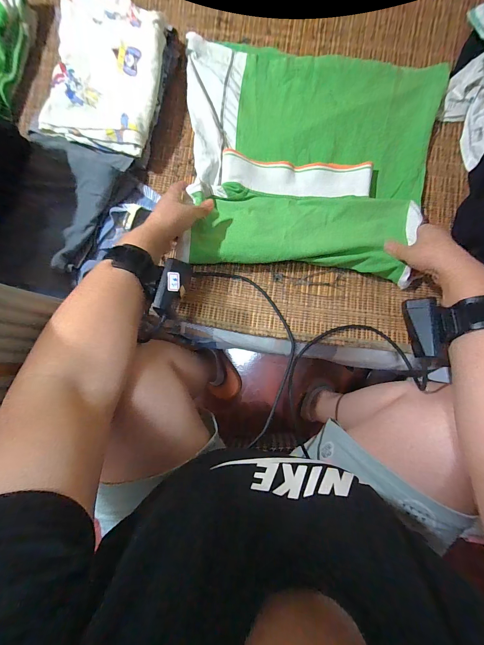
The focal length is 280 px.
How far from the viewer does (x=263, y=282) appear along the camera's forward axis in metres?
0.449

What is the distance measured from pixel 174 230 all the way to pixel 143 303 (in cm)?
11.4

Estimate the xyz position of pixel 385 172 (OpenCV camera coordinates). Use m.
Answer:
(0.240, -0.250, 0.460)

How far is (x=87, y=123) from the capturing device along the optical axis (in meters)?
0.440

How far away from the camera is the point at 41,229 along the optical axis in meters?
0.441

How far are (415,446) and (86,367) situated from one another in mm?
364

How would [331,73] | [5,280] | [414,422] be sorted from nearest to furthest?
1. [414,422]
2. [5,280]
3. [331,73]

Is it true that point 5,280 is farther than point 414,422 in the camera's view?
Yes

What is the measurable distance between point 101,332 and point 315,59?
55.8 cm

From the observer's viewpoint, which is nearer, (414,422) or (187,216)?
(414,422)

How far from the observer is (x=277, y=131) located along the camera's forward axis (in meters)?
0.474

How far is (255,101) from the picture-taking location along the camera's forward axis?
479mm

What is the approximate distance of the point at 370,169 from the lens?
0.446 metres

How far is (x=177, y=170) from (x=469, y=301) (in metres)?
0.473

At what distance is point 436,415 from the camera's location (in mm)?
315

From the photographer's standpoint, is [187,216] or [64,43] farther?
[64,43]

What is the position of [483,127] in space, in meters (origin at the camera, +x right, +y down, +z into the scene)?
(0.385, -0.310, 0.440)

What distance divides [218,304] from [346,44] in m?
0.504

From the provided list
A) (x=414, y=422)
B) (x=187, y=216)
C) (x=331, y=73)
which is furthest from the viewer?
(x=331, y=73)

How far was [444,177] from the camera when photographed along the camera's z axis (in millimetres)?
457

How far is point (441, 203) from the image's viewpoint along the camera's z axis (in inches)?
17.83

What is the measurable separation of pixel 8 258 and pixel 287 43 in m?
0.590

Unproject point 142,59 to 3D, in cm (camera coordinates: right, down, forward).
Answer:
(-15.4, -40.9, 42.9)
